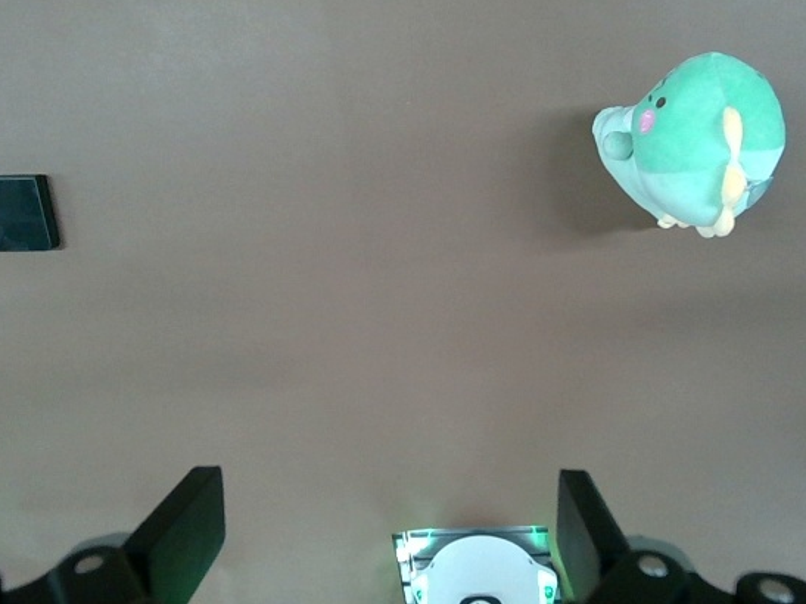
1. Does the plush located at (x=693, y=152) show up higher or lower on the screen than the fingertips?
higher
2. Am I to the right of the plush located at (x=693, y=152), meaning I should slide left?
no
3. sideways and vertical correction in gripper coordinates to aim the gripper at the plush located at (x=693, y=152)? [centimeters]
right: 19.6, up: 11.9
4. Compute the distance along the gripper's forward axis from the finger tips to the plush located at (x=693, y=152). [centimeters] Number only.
25.1
